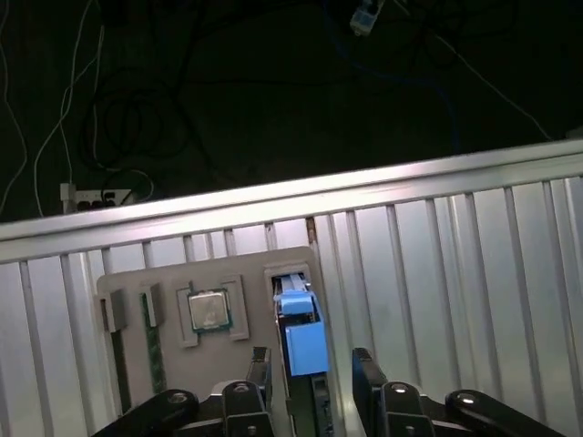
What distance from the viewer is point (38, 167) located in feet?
3.86

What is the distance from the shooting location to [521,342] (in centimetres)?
35.3

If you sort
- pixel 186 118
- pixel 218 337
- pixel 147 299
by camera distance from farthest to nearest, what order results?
pixel 186 118
pixel 218 337
pixel 147 299

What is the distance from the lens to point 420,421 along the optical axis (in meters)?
0.09

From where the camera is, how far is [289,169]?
3.871ft

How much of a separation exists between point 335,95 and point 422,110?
29.3 centimetres

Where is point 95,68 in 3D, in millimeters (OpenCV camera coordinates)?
(-649, -511, 1179)

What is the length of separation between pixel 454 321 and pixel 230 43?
1130 millimetres

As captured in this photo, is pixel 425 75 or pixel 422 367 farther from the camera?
pixel 425 75

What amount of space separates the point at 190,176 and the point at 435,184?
957 mm

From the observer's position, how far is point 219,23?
46.10 inches

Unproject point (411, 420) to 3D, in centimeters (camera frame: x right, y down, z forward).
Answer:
(3.1, 5.0, 9.1)

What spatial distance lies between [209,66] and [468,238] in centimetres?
107.3

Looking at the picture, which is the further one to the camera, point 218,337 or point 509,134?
point 509,134

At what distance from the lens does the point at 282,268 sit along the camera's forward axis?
1.054 ft

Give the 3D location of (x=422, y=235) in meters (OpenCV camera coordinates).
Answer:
(0.128, 0.012, 0.351)

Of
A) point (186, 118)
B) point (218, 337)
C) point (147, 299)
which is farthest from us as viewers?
point (186, 118)

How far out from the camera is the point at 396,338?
0.35m

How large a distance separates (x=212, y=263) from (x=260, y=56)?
1021mm

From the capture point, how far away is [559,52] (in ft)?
3.95

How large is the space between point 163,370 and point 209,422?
263 mm

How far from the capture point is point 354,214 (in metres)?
0.35

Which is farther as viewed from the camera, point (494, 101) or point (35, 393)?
point (494, 101)
